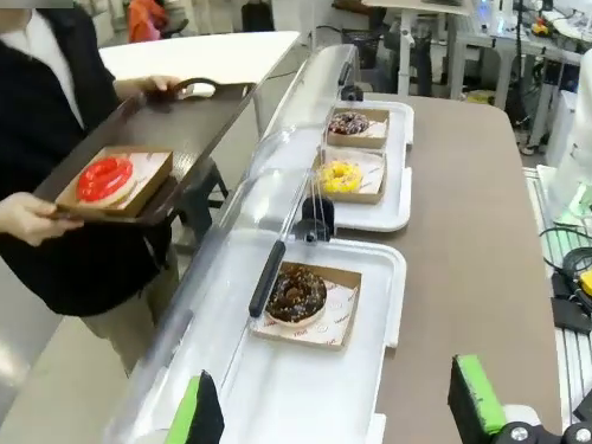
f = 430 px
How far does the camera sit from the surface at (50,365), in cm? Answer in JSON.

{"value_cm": 156.0}

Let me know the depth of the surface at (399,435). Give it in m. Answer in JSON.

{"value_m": 0.469}

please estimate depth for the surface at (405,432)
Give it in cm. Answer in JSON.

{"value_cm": 47.2}

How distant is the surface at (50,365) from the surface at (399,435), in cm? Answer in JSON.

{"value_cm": 164.2}

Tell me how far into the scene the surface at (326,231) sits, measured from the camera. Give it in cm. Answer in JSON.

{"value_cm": 65.8}

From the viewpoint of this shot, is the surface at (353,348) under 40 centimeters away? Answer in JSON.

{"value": false}

